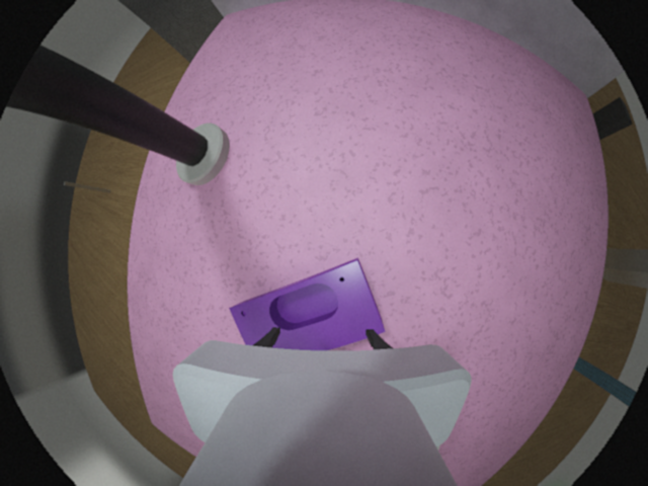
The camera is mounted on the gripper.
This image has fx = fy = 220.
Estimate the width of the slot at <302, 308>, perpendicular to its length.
about 3.7 cm
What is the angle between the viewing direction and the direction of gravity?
about 10 deg
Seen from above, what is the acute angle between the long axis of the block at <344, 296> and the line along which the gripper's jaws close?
about 23 deg
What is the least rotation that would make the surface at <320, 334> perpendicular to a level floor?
about 90 deg
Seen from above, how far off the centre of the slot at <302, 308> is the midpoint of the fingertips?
about 3.2 cm
